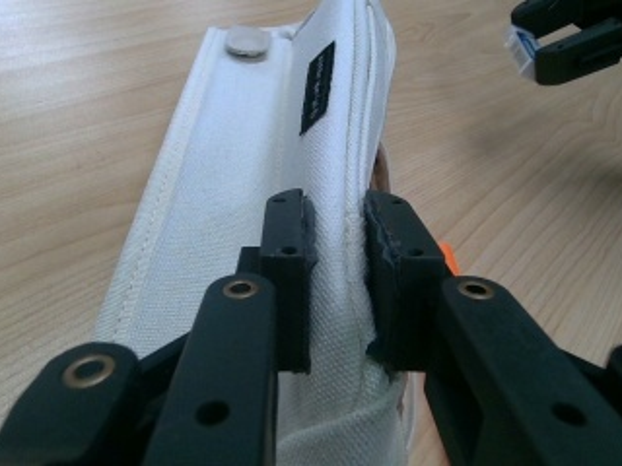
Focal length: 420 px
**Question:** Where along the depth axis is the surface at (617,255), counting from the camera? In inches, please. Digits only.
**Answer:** 10.5

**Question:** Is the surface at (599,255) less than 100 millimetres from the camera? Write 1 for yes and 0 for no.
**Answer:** 0

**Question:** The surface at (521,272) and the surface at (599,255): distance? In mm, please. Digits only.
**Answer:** 69

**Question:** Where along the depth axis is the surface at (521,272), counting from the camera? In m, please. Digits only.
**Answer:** 0.233

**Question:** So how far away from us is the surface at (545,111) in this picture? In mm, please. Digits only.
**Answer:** 351

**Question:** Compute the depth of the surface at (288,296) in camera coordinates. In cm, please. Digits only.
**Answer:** 8.5

